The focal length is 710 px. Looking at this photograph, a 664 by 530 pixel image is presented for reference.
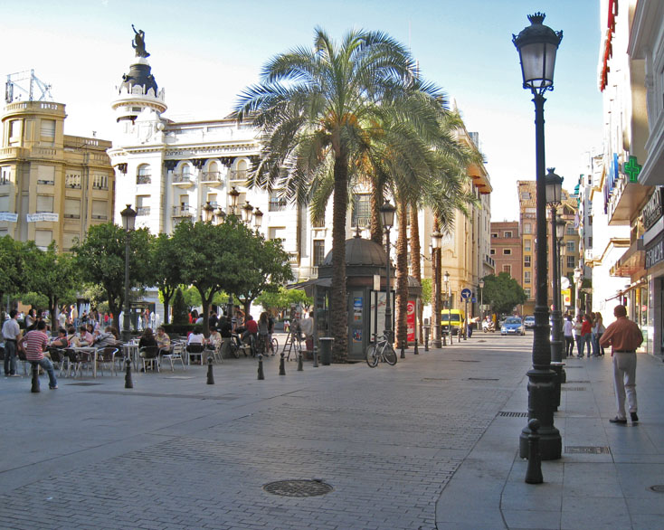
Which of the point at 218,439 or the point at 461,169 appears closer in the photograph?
the point at 218,439

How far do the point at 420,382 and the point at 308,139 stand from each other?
9837 mm

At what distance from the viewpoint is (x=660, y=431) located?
9.70 meters

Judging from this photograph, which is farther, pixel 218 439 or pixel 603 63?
pixel 603 63

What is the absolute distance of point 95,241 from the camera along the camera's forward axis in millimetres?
28062

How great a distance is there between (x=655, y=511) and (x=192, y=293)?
176 ft

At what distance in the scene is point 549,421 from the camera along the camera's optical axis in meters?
7.82

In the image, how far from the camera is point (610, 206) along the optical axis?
2780cm

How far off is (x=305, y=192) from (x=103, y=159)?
2200 inches

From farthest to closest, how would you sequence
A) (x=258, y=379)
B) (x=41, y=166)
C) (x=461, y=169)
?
(x=41, y=166) → (x=461, y=169) → (x=258, y=379)

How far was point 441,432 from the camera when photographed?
9742mm

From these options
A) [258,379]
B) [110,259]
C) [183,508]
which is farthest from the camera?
[110,259]

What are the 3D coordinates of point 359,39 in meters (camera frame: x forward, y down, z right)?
(22.16, -7.01, 0.86)

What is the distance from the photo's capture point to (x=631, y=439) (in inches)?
360

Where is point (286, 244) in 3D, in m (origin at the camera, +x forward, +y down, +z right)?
(66.25, -1.89, -4.25)

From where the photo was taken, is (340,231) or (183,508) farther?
(340,231)

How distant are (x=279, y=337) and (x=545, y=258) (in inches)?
1765

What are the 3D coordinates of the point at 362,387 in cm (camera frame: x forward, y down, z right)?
(1545, 266, 66)

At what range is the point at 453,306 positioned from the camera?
7000 centimetres

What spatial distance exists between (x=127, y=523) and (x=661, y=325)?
23.6 metres

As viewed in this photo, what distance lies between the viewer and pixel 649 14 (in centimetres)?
1410

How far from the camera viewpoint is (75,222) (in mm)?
74500

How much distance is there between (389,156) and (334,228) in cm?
326
